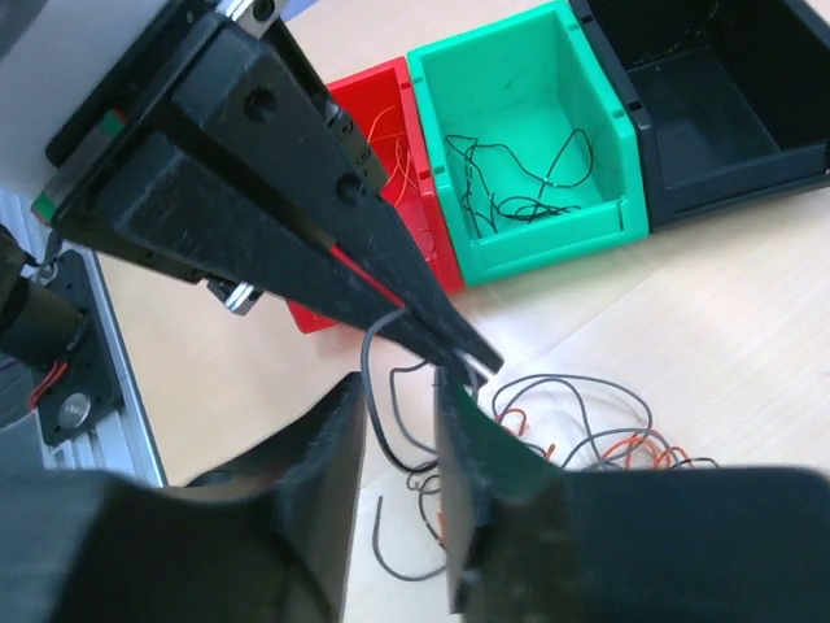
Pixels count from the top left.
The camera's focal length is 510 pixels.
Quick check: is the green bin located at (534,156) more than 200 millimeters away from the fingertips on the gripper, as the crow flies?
Yes

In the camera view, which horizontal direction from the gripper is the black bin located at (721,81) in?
Right

